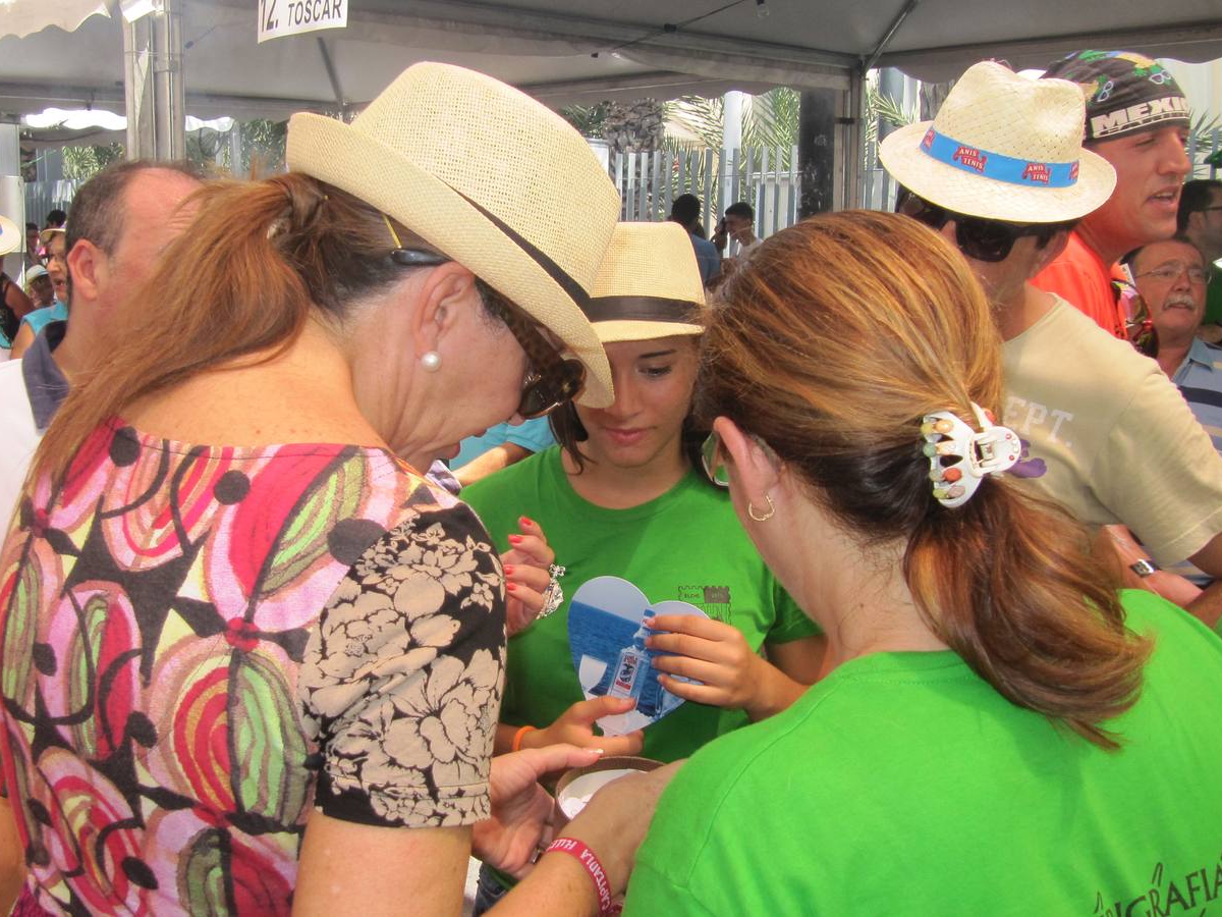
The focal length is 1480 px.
Q1. Given the paper card with bottle image at pixel [620, 650] and the spot at [829, 502], return the one farther from the camera. Reply in plain English.
A1. The paper card with bottle image at pixel [620, 650] is further away.

Q2. Given the woman with sunglasses at pixel [293, 540] and the eyeglasses at pixel [523, 330], return the one farther from the camera. Reply in plain English.
A2. The eyeglasses is further away.

Q3. Given the spot at [576, 539] and the spot at [228, 407], return the one farther from the camera. Reply in plain English.
A3. The spot at [576, 539] is further away.

Q4. I need the actual distance from the paper card with bottle image at pixel [620, 650] to the spot at [911, 323], not the on-screen one. Reply in plain English.
A4. I get 59.0 centimeters.

Q5. Distance of the straw fedora hat at pixel [480, 192] relative to the eyeglasses at pixel [523, 330]? Reply in plain English.
A5. Roughly 9.9 centimeters.

Q6. how far away is the woman with sunglasses at pixel [293, 540] from the spot at [829, 502]
Reply in plain English.
A6. About 35.0 centimeters.

Q7. How far off is the straw fedora hat at pixel [480, 192] from whoever took this picture? Reply in plain English.
A7. That's 96.1 centimeters.

